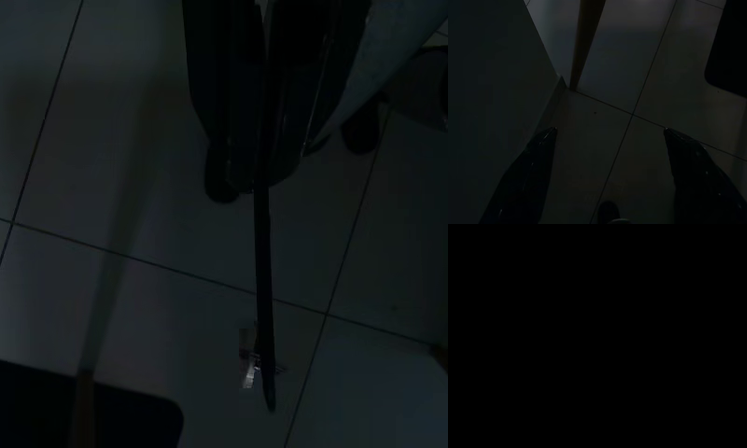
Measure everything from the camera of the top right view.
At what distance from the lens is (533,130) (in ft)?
2.019

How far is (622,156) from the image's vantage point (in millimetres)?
655

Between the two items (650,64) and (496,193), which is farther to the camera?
(650,64)

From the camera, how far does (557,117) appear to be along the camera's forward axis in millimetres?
681

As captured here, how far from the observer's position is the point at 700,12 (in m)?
0.799

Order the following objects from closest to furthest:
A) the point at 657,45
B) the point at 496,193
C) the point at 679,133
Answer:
the point at 496,193 → the point at 679,133 → the point at 657,45

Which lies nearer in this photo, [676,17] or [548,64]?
[548,64]

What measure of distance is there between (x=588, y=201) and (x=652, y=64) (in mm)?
562

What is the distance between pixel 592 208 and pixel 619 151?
0.209 metres

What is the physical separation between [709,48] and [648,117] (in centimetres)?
40.7

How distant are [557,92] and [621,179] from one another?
1.226 ft

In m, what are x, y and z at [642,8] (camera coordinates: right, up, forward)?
(0.193, 0.442, 0.788)

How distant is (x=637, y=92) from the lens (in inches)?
27.76

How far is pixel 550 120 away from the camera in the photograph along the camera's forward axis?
68.1cm

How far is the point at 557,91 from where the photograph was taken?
658 mm

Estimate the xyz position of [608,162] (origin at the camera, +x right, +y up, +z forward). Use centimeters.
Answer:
(3.8, -17.4, 65.0)

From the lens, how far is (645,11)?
78.6 centimetres

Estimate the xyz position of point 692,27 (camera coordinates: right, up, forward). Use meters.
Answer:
(0.405, 0.362, 0.785)

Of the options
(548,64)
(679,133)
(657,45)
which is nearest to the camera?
(679,133)

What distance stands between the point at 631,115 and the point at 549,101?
296 mm

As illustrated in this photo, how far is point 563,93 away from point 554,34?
25.0 cm

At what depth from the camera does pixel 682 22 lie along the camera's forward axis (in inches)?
30.94
